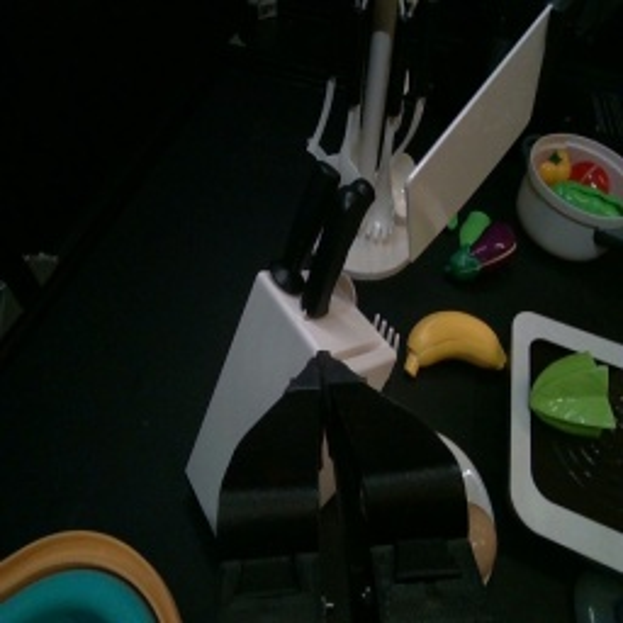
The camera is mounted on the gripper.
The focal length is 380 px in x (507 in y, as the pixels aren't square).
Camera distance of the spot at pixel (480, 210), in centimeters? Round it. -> 46
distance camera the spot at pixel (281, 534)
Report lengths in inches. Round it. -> 3
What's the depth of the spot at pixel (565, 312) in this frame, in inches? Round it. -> 15
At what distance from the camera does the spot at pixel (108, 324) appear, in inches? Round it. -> 14
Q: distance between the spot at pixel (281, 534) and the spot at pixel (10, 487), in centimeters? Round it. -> 30
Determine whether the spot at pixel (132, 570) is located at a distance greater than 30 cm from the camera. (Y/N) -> N
